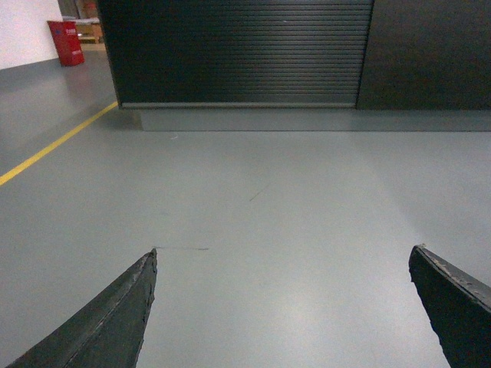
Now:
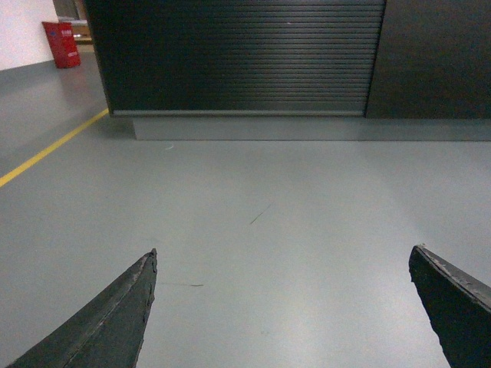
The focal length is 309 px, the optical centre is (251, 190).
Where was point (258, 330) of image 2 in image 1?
[258, 303]
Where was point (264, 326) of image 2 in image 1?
[263, 300]
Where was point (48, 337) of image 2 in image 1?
on the gripper
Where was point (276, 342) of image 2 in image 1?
[274, 312]
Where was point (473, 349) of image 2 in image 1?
on the gripper
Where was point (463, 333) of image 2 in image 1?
on the gripper
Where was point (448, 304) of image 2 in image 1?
on the gripper
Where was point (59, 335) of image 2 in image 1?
on the gripper
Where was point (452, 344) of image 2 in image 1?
on the gripper
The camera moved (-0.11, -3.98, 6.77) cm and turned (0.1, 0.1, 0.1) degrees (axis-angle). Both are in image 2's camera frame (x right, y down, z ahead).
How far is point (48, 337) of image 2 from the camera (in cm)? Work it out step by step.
Same point in image 1: it moves with the camera, so can't triangulate
Depth by eye: about 6.7 cm
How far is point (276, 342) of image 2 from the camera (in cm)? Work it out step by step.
Same point in image 1: (274, 312)
Lens distortion: small
Without the rotation = (274, 312) rotated by (-0.1, -0.1, -0.1) degrees = (274, 313)
Shift in y = 313 - 342 = -29 px
Pixels from centre = 313 - 190 = 123 px
Depth = (focal length * move down - pixels from centre * move ahead) / shift = (309 * (-3.98) - 123 * 6.77) / (-29) = (-1229.82 - 832.71) / (-29) = -2062.53 / (-29) = 71.1 cm
